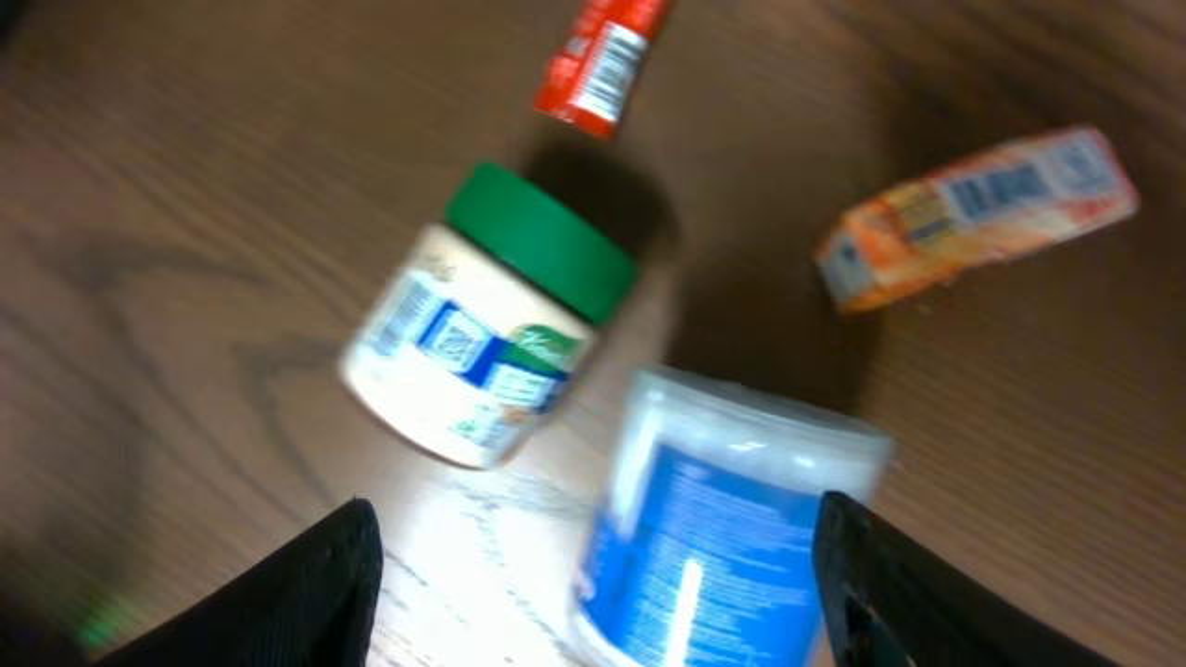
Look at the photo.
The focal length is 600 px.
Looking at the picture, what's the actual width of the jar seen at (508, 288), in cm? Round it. 6
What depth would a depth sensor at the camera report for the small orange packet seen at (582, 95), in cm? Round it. 23
